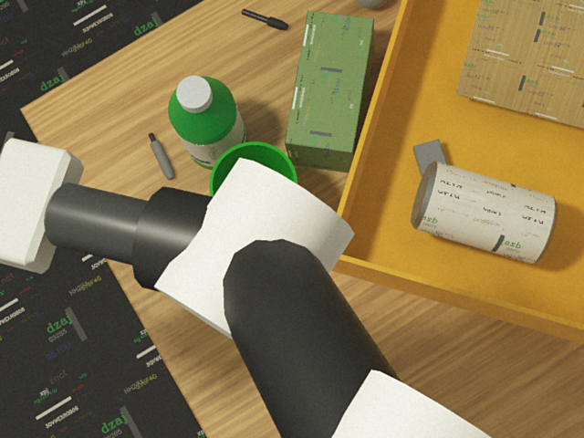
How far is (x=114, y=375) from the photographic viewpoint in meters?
1.87

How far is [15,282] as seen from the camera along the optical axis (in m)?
1.92

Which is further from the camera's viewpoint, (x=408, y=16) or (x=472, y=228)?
(x=408, y=16)

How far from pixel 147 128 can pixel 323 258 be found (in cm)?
47.4

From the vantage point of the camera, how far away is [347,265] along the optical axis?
3.256 feet

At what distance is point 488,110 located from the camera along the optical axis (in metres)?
1.07

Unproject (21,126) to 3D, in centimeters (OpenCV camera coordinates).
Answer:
(-49.6, -17.0, 198.6)

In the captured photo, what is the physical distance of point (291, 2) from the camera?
3.661 feet

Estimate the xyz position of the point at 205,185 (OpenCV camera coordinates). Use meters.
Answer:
(-0.086, -0.033, 1.079)

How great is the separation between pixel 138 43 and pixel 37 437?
0.96 meters

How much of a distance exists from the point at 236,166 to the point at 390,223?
0.39 m

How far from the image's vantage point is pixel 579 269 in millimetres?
1029

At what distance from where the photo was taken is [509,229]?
975mm

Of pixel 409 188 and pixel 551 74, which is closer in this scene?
pixel 551 74

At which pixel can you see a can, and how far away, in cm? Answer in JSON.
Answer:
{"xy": [484, 213], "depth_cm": 97.2}

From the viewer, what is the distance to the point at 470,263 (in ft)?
3.41

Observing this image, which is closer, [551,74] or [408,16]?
[551,74]

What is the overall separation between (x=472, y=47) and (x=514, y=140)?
11.5 centimetres
